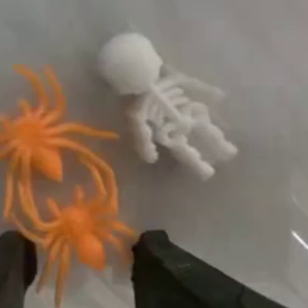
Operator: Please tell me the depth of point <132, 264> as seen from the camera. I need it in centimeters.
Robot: 10
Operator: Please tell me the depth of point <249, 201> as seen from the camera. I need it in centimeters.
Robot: 11
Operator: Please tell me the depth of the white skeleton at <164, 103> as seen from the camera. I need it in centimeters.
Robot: 10
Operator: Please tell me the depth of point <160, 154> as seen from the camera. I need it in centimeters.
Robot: 10
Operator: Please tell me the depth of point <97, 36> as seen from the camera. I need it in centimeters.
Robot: 9
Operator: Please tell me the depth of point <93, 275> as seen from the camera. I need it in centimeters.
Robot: 10
